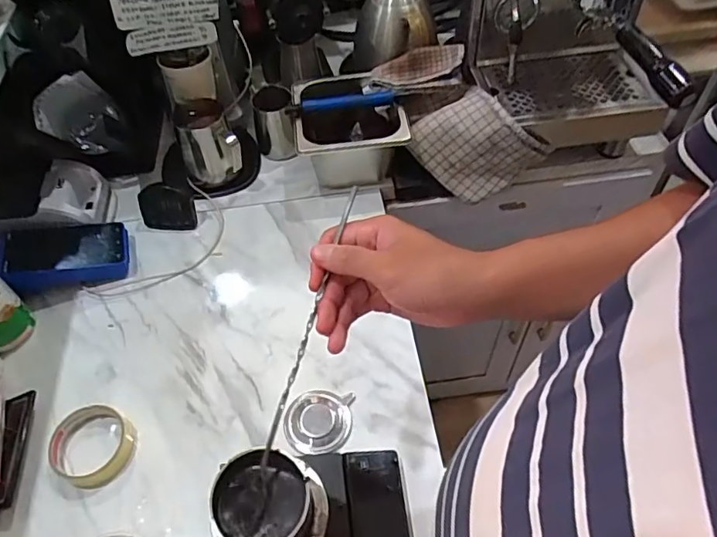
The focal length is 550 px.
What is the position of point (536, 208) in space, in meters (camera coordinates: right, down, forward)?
(0.281, -0.095, 0.880)

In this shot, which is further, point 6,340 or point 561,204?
point 561,204

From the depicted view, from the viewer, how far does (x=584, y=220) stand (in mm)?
904

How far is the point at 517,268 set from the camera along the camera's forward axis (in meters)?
0.392

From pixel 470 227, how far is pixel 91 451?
62.2cm

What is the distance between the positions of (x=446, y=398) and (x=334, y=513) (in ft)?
3.126

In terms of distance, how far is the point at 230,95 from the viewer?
889mm

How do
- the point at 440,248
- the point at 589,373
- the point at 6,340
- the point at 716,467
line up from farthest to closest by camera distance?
the point at 6,340
the point at 440,248
the point at 589,373
the point at 716,467

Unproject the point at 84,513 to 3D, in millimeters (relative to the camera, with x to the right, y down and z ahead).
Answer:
(-287, 257, 558)

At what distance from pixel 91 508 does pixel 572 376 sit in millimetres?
516

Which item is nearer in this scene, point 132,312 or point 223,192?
point 132,312

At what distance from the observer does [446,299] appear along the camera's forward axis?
1.241 feet

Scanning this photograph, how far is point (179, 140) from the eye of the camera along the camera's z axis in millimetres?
860

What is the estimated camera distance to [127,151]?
30.13 inches

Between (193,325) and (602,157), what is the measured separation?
2.094ft

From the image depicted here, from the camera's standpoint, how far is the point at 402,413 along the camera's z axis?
2.005 ft

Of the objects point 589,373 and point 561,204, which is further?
point 561,204

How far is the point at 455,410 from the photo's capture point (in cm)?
142.9

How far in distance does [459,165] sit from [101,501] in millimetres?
616

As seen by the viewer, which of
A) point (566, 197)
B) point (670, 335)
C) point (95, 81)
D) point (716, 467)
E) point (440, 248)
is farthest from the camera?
point (566, 197)

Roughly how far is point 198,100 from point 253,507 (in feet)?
1.963

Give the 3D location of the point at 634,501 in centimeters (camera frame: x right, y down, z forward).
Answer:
(10.8, 9.1, 22.0)

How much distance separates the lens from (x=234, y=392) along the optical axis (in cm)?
63.0
